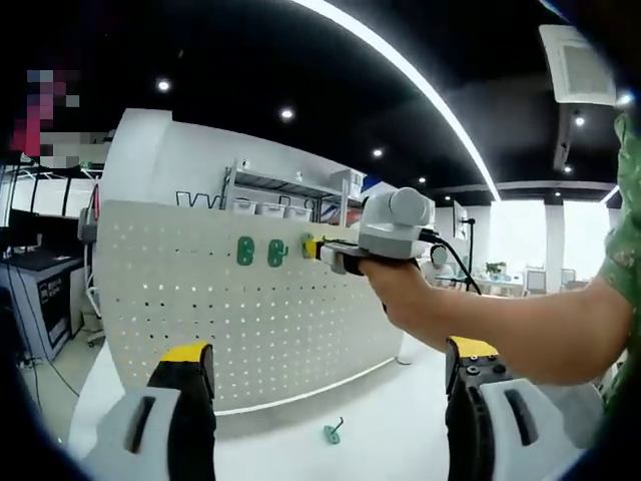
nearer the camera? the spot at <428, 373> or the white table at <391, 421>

When the spot at <428, 373> and the white table at <391, 421> are compared by distance to the camera, the closer is the white table at <391, 421>.

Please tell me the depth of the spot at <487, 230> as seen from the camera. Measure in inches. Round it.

The estimated depth of the spot at <487, 230> from the camera is 175 inches.

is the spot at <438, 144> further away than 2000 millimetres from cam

Yes

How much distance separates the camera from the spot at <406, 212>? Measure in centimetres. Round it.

The depth of the spot at <406, 212> is 20 centimetres.

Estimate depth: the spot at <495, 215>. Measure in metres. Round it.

Relative to the camera, the spot at <495, 215> sits at a depth of 4.30 metres.

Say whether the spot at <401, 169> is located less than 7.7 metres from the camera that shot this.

Yes

